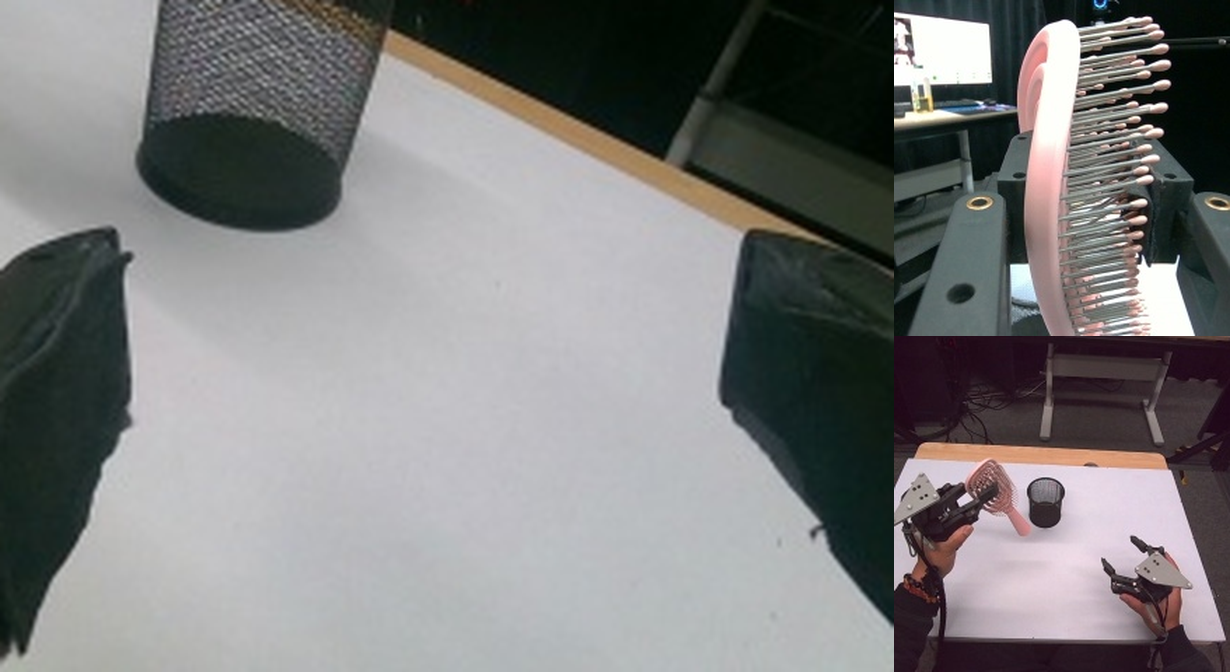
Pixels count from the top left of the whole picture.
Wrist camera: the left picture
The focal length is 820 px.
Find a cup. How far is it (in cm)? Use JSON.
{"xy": [264, 61], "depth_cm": 27.2}
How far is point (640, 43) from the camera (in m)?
1.69
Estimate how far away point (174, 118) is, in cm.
29.2
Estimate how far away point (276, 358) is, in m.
0.25
